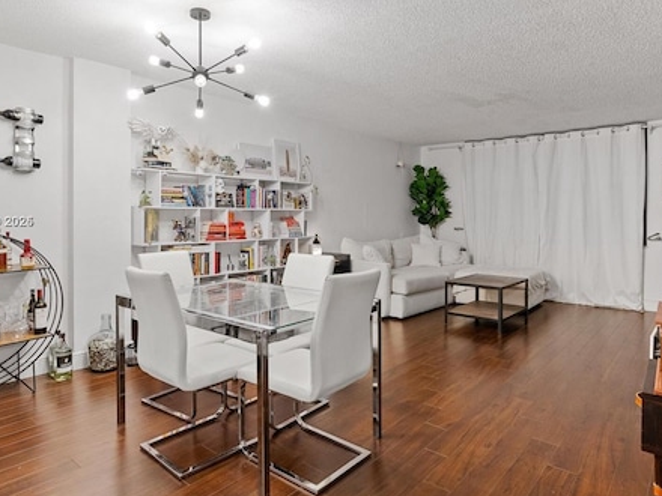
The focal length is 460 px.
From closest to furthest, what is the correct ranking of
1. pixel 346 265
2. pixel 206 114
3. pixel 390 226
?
1. pixel 206 114
2. pixel 346 265
3. pixel 390 226

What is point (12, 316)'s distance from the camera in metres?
3.40

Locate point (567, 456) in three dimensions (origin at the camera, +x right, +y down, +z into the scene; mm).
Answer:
(1231, 1077, 2479)

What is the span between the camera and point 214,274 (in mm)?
4390

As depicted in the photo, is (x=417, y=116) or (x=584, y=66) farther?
(x=417, y=116)

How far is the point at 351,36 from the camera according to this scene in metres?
3.03

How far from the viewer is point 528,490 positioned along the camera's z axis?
2178 millimetres

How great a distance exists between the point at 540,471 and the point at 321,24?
2.78 meters

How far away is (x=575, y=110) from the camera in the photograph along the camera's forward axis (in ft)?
17.1

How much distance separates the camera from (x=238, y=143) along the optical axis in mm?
4895

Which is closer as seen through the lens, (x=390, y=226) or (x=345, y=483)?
(x=345, y=483)

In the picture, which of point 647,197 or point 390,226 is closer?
point 647,197

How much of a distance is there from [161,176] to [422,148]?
16.6ft

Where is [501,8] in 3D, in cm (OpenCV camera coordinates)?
(100, -141, 263)

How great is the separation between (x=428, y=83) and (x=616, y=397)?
2.88 meters

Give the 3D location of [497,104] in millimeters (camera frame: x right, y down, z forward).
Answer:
(1800, -1567, 4928)

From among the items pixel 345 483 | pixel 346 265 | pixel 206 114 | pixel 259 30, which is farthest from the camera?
pixel 346 265

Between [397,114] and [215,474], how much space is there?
4.36m

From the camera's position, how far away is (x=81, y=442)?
101 inches

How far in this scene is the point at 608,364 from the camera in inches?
155

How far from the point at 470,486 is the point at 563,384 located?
167cm

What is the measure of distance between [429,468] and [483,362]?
179 cm

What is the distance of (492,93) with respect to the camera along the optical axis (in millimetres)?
4507
